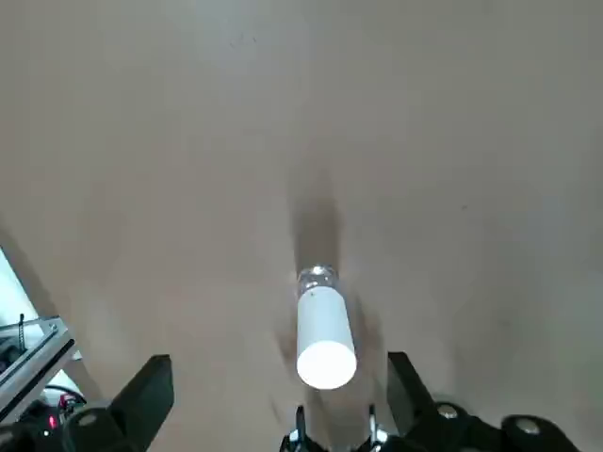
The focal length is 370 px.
[request] Can you tell how far the surface at (20, 271) is from the camera? No need to be exact.
[reply] 514 millimeters.
[request] Would the surface at (350, 347) be more than 610 millimeters from the camera in this shot? Answer yes or no.
[reply] No.
[request] How far off is the surface at (350, 347) from the surface at (315, 227)? No need to be exact.
[reply] 180 millimeters.
[request] How far is the surface at (421, 268) located from the surface at (364, 168)? No need to be exact.
[reply] 170 millimeters.
[request] From where this photo was taken, how far away is the surface at (421, 268)? No need to be exact.
[reply] 519 millimeters.
[request] Depth to the surface at (14, 265), please. No need to be exact.
[reply] 510 millimeters.
[request] Can you estimate how far the surface at (59, 150) is from the surface at (20, 271)? No need to be exact.
[reply] 194 millimeters.
[request] Is the camera more than 640 millimeters away from the surface at (315, 227)? Answer yes or no.
[reply] No.
